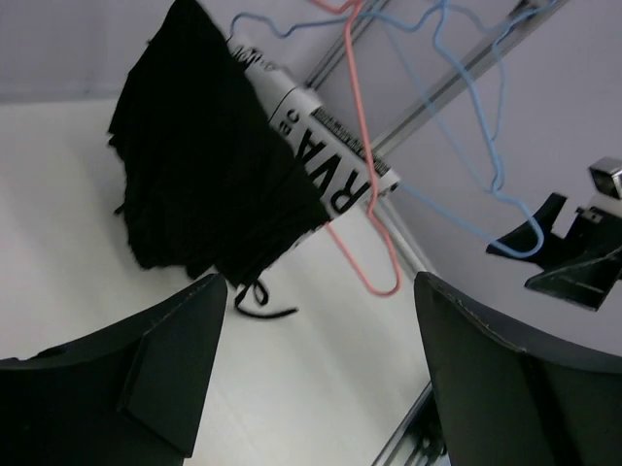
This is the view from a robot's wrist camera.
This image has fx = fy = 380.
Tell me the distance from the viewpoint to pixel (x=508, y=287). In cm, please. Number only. 87
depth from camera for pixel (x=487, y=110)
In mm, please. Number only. 777
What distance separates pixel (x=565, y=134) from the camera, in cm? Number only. 71
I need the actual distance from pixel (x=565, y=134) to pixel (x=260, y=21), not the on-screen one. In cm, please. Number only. 61
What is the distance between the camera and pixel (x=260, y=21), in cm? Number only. 70
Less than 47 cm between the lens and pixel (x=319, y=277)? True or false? False.
